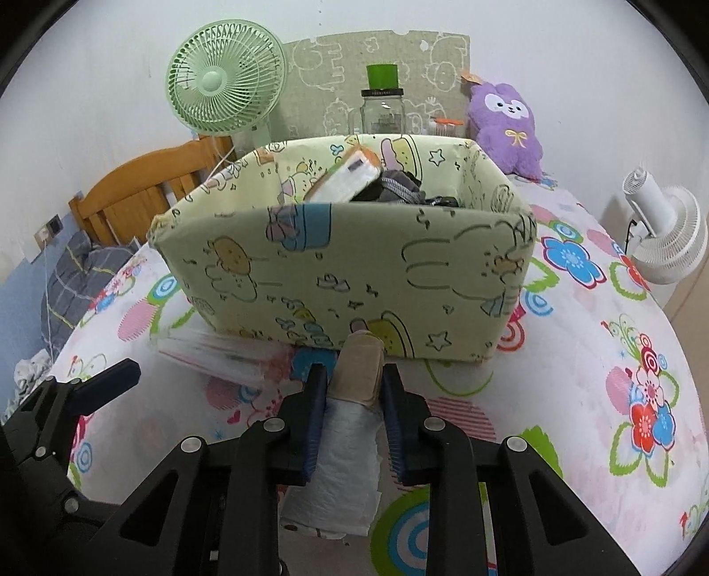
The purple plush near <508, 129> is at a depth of 344 mm.
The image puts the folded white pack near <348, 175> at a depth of 157 mm.
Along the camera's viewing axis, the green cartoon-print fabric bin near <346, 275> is 119 mm out.
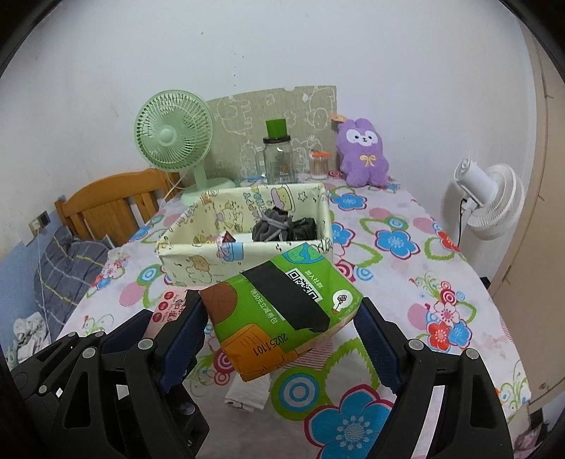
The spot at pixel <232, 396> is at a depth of 151 mm.
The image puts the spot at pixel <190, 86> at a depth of 522 mm.
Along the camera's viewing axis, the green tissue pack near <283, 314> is 94 mm out.
